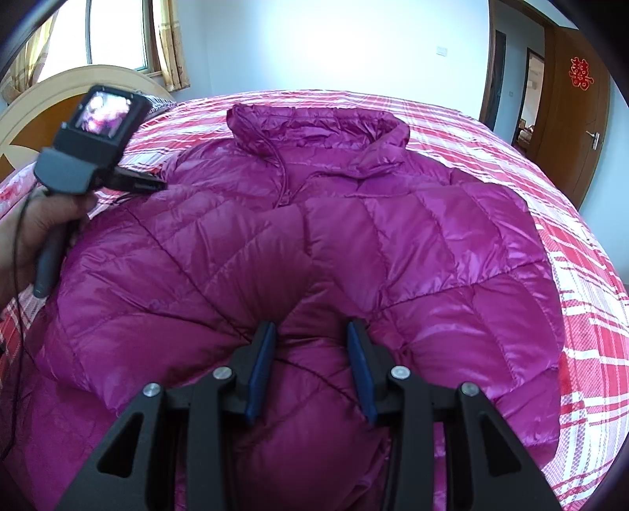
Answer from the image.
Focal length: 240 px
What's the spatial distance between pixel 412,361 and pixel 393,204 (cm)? 10.7
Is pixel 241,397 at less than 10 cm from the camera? Yep
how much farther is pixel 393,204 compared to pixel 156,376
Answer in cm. 6.7
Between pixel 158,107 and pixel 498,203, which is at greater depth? pixel 158,107
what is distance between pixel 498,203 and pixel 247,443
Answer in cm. 22.9
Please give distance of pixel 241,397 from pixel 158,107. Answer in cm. 143.0
